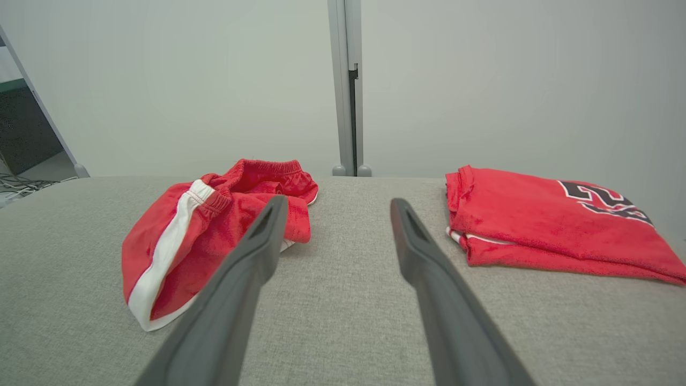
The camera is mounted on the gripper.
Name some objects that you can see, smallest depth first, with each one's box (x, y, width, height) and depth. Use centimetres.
1. folded red garment: [122, 160, 196, 171]; 19.5 cm
2. folded red garment: [446, 166, 240, 119]; 26.9 cm

